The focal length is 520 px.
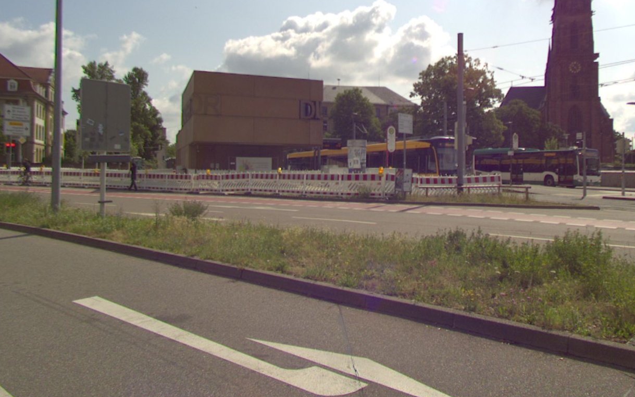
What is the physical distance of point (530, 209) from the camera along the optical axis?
17521mm

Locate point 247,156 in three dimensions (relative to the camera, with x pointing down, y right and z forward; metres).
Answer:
(-3.15, -5.28, 39.93)

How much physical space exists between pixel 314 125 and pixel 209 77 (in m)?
7.94

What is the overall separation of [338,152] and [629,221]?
33219 mm

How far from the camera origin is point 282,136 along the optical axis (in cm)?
3702

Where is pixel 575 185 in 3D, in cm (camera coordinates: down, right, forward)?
(-86, 1856, 3587)

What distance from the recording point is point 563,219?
1418 centimetres

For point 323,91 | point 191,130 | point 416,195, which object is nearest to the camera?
point 416,195

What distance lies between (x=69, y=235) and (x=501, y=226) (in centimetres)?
951

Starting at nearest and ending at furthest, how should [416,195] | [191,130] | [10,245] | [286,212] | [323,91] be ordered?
[10,245], [286,212], [416,195], [191,130], [323,91]

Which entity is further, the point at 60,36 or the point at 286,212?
the point at 286,212

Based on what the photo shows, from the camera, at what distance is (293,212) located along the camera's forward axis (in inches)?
658

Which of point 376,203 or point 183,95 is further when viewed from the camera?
point 183,95

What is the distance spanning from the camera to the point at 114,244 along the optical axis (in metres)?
9.01

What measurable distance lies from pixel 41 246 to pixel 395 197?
44.8 ft

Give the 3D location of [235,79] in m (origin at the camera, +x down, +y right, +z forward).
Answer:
(-7.93, -5.61, 35.85)

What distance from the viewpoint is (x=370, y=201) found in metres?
20.8

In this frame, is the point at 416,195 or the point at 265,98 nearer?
the point at 416,195

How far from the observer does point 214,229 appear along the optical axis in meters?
10.5

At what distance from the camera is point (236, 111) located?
118 ft

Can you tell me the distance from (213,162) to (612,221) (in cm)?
3034

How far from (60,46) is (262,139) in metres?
22.9

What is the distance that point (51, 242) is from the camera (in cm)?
1025
